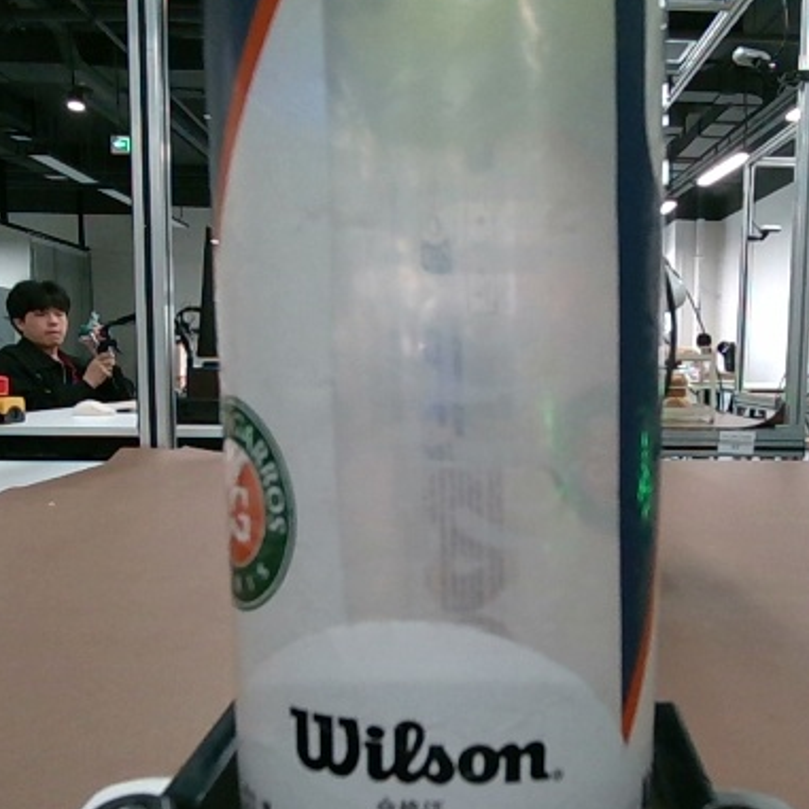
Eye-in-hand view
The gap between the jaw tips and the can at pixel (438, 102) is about 4.9 in.
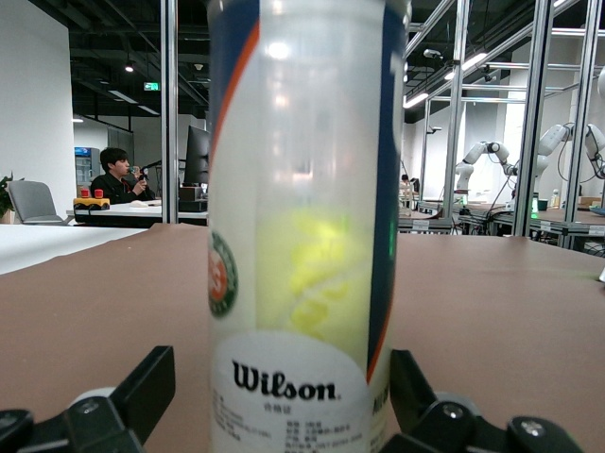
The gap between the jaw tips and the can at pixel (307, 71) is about 4.9 in.
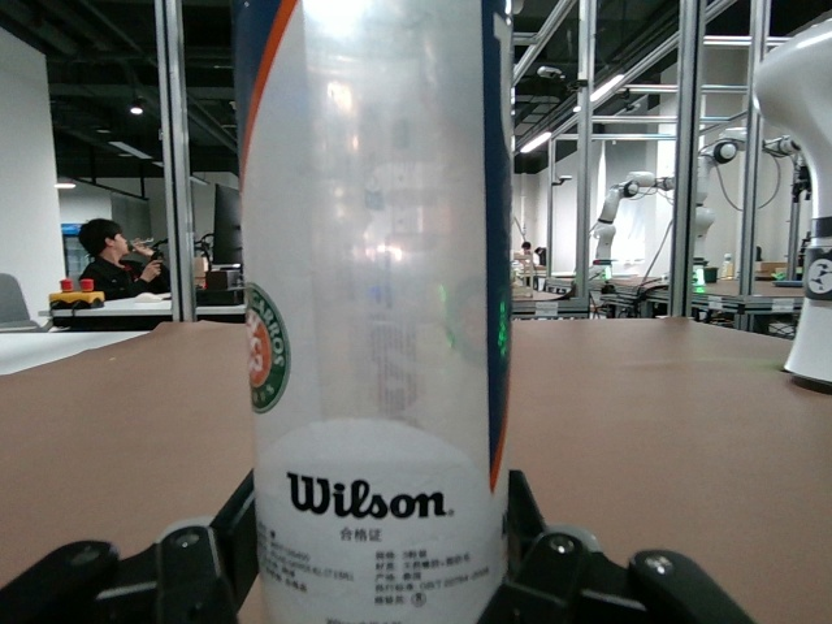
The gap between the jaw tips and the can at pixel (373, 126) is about 4.7 in.
